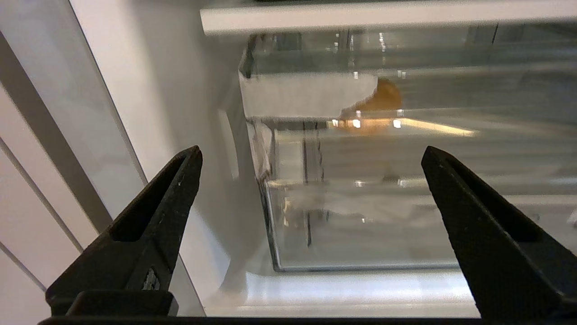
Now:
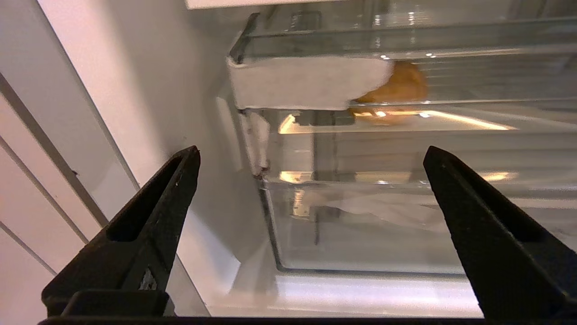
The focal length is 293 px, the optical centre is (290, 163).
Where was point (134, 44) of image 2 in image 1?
[171, 64]
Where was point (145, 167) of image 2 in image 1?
hidden
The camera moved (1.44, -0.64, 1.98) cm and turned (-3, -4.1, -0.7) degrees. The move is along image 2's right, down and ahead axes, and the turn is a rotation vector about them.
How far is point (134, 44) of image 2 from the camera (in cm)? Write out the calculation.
In image 1: (171, 64)
Lens distortion: small
Corrected for the turn = (171, 64) rotated by (3, 4.1, 0.7) degrees = (194, 48)
Shift in x = 194 − 134 = 60 px
Pixels from centre = 194 − 290 = -96 px
Depth = (focal length × move right − pixels from centre × move ahead) ÷ shift = (293 × 1.44 − (-96) × 1.98) ÷ 60 = (421.92 − (-190.08)) ÷ 60 = 612 ÷ 60 = 10.2 cm
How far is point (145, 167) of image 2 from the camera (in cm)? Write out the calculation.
In image 1: hidden, so can't triangulate
Depth ≈ 11.8 cm
